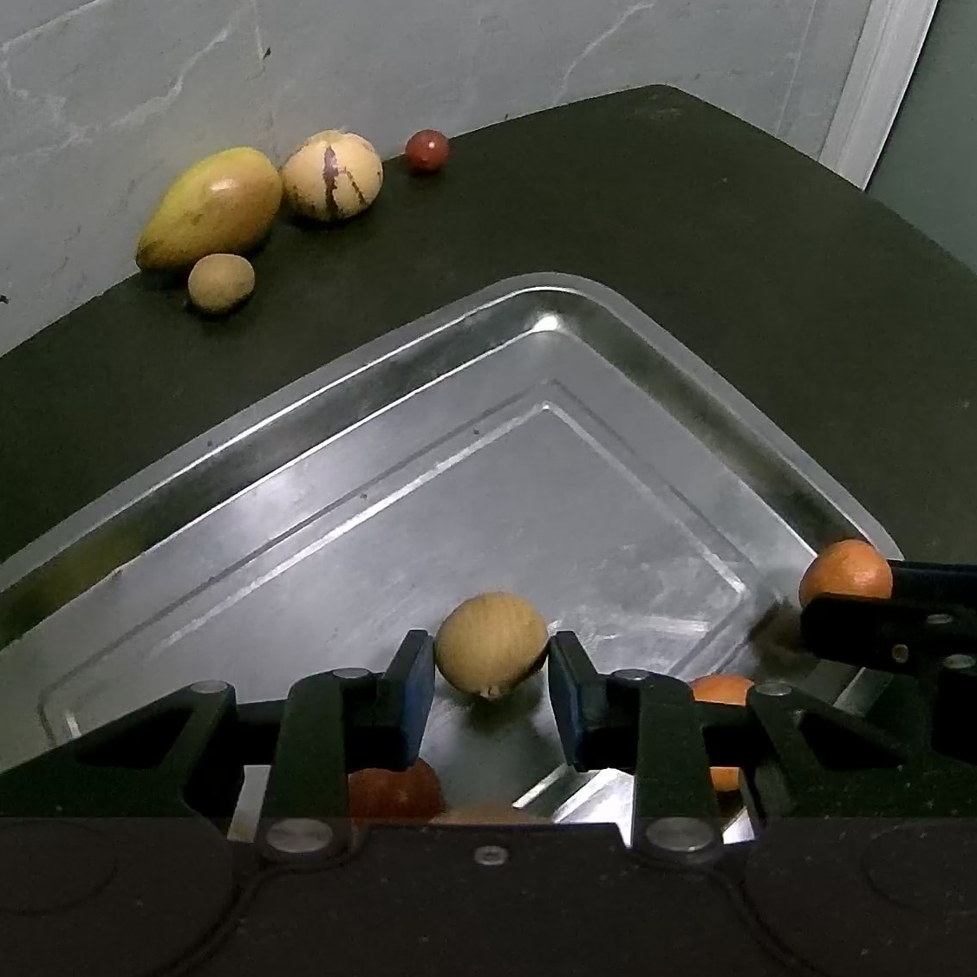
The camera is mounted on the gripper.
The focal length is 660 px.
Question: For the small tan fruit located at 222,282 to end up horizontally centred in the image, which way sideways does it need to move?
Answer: right

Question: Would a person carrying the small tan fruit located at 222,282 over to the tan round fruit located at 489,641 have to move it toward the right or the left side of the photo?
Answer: right

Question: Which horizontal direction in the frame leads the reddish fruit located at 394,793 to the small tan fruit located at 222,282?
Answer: left

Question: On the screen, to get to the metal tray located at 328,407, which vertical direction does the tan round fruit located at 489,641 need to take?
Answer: up

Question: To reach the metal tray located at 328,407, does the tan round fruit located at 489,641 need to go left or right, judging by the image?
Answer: left

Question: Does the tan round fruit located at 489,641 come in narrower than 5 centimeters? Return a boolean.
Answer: true

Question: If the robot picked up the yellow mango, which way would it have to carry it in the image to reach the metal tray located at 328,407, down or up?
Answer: down

